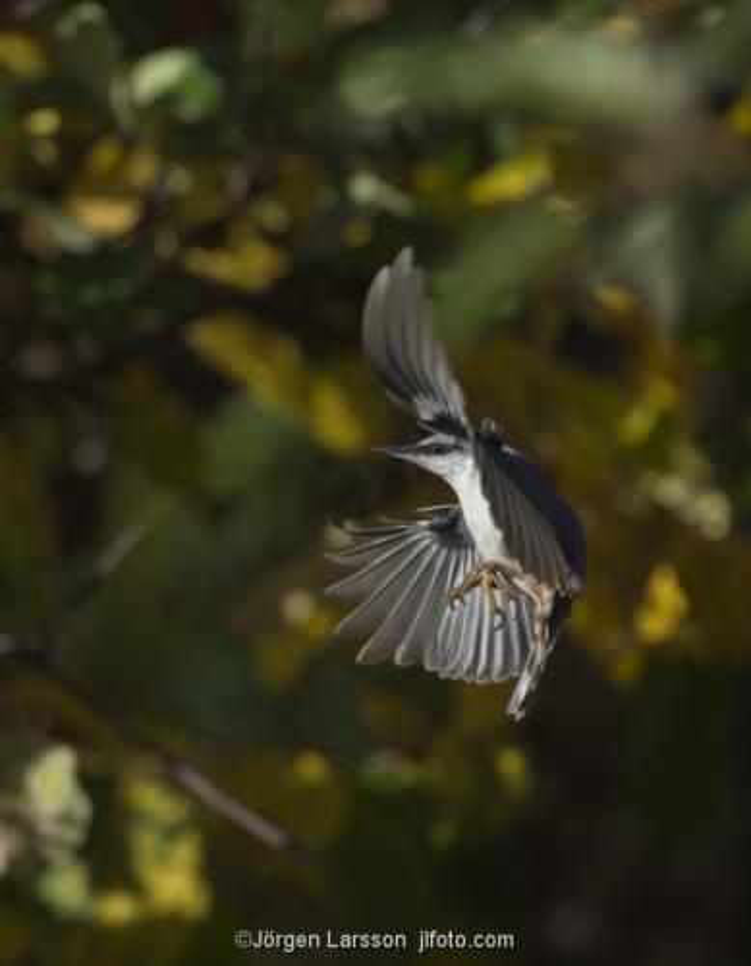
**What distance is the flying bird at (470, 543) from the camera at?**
1167 mm

